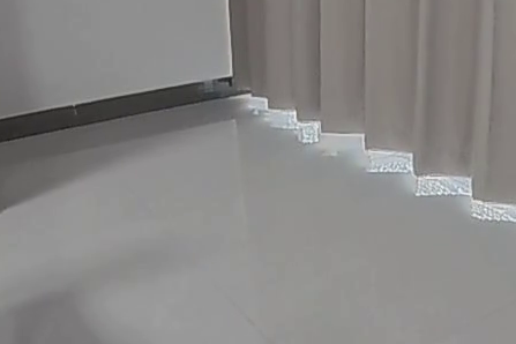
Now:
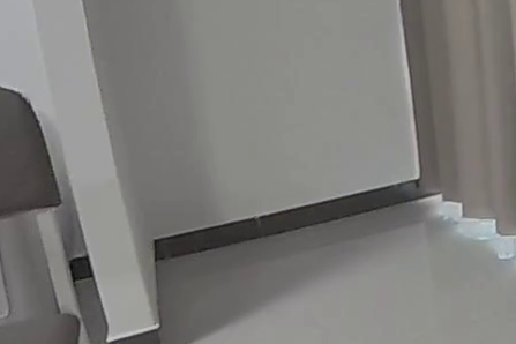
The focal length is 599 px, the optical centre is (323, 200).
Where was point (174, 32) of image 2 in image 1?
out of view
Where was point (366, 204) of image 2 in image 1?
[178, 99]
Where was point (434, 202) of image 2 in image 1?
[244, 99]
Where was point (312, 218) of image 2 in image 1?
[128, 111]
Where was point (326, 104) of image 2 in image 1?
out of view
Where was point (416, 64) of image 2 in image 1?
out of view
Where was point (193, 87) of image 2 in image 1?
out of view
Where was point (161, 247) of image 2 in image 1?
out of view
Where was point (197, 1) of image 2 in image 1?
out of view
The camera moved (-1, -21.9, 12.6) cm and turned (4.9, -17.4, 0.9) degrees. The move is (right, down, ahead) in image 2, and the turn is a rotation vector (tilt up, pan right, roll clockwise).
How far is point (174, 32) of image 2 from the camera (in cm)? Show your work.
Same point in image 1: out of view, so can't triangulate
Estimated depth ≈ 203.6 cm
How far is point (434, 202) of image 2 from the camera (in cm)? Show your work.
Same point in image 1: (244, 99)
Lens distortion: small
Without the rotation = (244, 99) rotated by (-4.9, 17.4, -0.9) degrees = (426, 151)
Shift in y = 151 - 202 = -51 px
Pixels from centre = 151 - 200 = -49 px
Depth = (focal length · move down - pixels from centre · move ahead) / shift = (599 · (-21.9) - (-49) · 12.6) / (-51) = (-13118.1 - (-617.4)) / (-51) = -12500.7 / (-51) = 245.1 cm
